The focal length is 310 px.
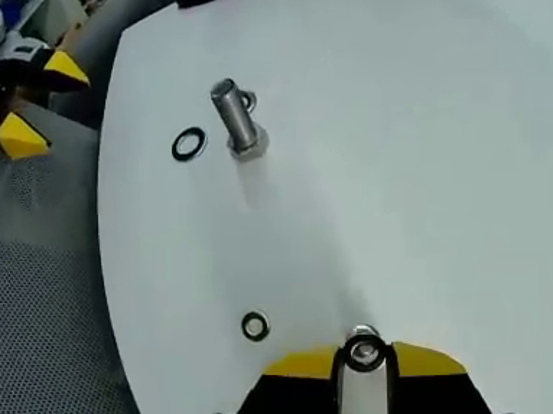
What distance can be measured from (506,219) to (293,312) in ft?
0.542

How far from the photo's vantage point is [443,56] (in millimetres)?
249

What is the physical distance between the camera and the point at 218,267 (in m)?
0.213

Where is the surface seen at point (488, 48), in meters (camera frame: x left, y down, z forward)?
(-0.223, -0.184, 0.245)

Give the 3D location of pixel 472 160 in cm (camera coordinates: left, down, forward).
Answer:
(-14.9, -3.7, 19.8)

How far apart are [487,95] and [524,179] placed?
93mm

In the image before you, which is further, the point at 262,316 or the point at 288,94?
the point at 288,94

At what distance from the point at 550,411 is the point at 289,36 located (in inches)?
16.80

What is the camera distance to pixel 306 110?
0.251 meters

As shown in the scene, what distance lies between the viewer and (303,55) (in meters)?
0.284

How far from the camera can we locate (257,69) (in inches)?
11.35

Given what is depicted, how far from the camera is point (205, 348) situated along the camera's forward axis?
19.2 centimetres

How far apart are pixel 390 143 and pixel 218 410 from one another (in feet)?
0.768

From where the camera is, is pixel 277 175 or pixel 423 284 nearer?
pixel 423 284

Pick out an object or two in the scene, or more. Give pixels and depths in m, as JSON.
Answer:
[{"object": "white table", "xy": [477, 142], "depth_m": 0.204}, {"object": "thin stud", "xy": [366, 338], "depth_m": 0.117}]

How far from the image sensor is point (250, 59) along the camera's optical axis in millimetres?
299

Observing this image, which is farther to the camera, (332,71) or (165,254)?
(332,71)

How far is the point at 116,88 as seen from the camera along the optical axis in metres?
0.348
